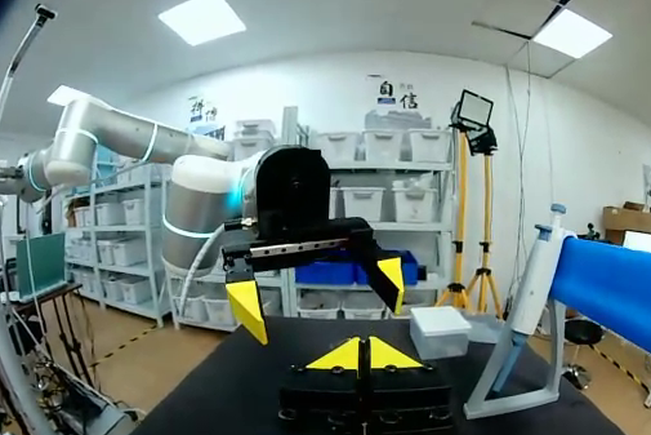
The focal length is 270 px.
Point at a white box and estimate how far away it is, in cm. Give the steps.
Position in the image: (362, 202)
Opposite edges: (344, 204), (380, 204)
Span in pixels = 380 - 344 = 36 px
Real span ≈ 24.5 cm
Distance from the camera = focal length * real span / span in pixels = 270 * 24.5 / 36 = 183.8 cm
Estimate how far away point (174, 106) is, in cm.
224.0
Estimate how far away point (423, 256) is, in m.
2.395
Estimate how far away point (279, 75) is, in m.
2.211
